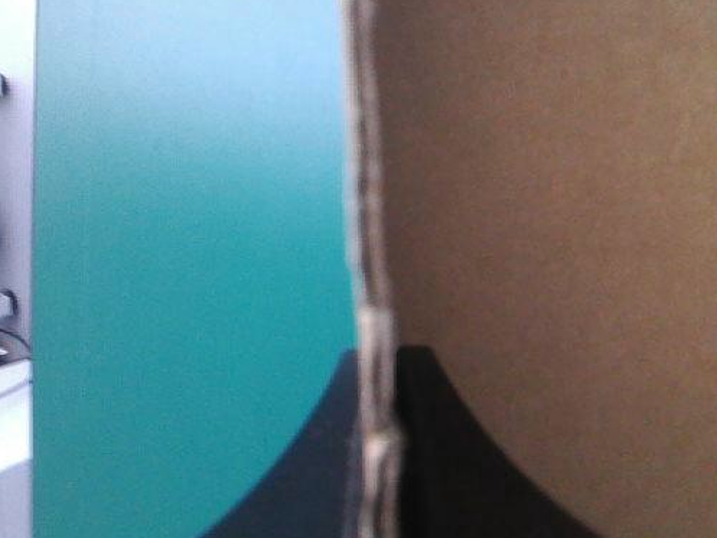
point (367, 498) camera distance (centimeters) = 7.9
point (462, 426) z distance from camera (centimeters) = 9.1
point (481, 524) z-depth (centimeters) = 7.1
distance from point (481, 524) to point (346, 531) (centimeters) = 1.3
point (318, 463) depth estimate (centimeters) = 8.4
